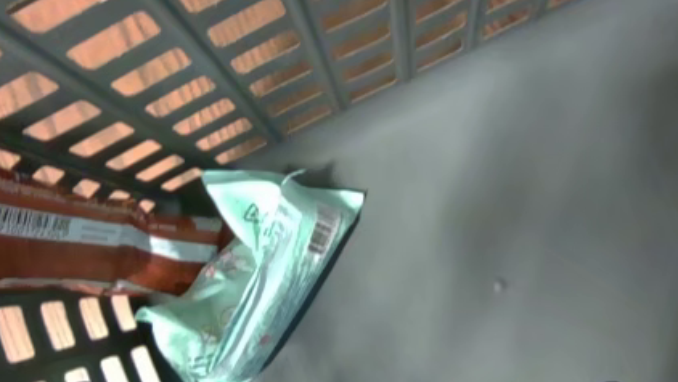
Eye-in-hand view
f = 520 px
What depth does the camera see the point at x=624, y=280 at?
259 mm

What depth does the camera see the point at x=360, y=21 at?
204 mm

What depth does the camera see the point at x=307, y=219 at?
247 mm

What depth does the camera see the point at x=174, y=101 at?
201 mm

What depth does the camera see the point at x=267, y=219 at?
240 mm

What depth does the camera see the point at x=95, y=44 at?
154 mm

